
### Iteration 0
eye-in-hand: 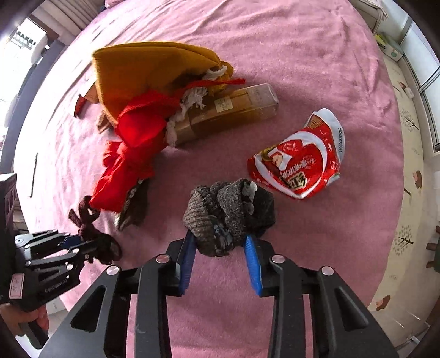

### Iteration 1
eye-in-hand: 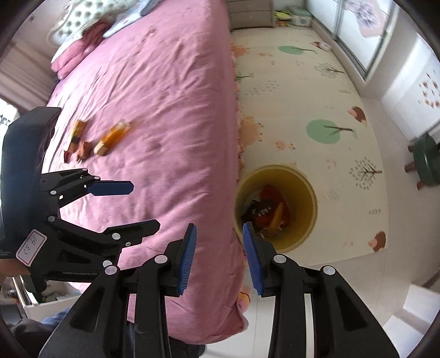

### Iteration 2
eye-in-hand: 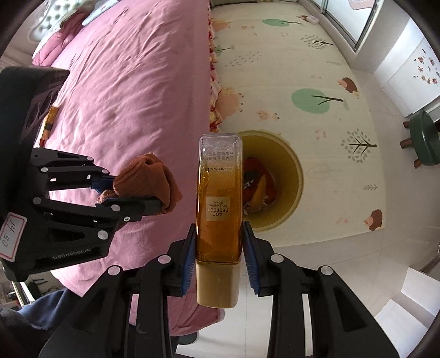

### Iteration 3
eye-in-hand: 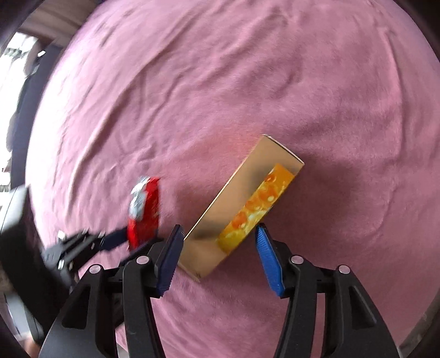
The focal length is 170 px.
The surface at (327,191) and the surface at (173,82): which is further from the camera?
the surface at (173,82)
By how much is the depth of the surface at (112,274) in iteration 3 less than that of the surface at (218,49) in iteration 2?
0.730 m
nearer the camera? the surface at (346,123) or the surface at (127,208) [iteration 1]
the surface at (127,208)
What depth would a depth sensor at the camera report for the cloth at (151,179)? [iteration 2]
0.131 m
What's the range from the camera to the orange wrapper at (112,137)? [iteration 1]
0.364 m
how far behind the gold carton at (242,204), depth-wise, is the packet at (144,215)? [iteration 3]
0.031 m
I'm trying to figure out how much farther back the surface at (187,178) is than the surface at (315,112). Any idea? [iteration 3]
0.042 m
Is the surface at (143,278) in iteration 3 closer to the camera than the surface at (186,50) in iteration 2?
yes
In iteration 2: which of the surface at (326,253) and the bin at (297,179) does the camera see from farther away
the surface at (326,253)
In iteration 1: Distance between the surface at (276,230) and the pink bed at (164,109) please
0.588 m
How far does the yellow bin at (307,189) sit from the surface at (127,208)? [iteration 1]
0.513 m
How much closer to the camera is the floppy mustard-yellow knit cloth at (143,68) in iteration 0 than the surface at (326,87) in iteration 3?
0.024 m
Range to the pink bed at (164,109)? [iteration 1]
0.358 m
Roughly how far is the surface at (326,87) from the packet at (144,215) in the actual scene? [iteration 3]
0.218 m
